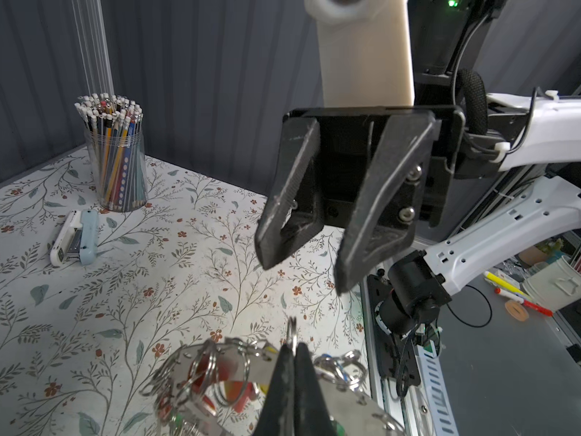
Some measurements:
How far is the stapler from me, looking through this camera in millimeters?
I'd say 392 mm.
